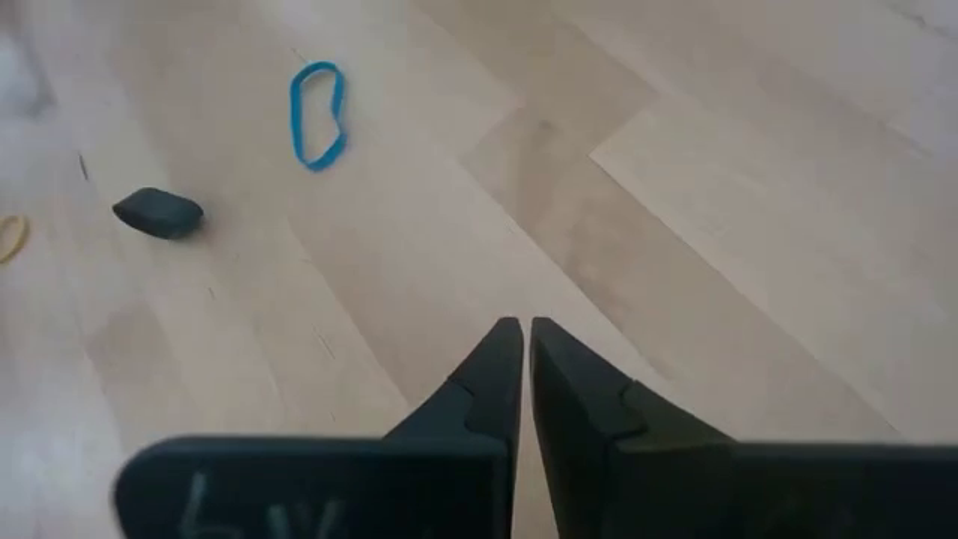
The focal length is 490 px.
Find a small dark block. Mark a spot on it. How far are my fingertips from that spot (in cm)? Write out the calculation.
Where the fingertips would meet: at (524, 351), depth ≈ 10.9 cm
Small dark block: at (157, 211), depth ≈ 27.7 cm
Forward = object depth − fingertip depth = 27.7 − 10.9 = 16.8 cm
Right of the fingertips ≈ -19.4 cm
Down from the fingertips ≈ -5.1 cm
Distance = √(forward² + right² + down²) = √(16.8² + (-19.4)² + (-5.1)²) = 26.2 cm
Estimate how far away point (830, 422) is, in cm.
17.7
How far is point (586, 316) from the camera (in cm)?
21.3
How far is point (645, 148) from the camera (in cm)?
22.9
